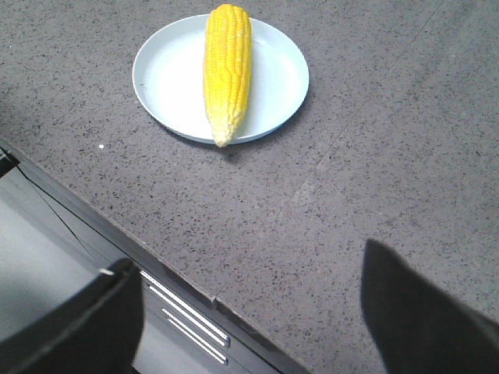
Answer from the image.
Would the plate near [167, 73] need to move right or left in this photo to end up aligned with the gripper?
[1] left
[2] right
[2]
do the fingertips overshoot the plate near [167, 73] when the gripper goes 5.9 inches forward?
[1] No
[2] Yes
[1]
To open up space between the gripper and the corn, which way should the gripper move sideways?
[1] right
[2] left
[1]
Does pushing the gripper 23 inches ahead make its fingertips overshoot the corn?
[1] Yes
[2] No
[1]
